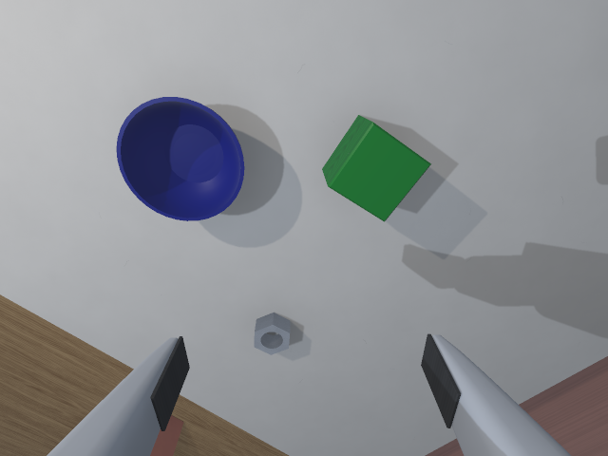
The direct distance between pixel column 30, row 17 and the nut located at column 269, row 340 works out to 35.1 centimetres.
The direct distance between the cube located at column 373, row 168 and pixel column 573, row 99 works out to 19.4 centimetres.
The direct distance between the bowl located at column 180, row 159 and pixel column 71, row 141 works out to 9.3 centimetres.
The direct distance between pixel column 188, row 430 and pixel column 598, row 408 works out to 179.8 centimetres.
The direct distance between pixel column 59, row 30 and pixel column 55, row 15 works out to 1.0 centimetres.
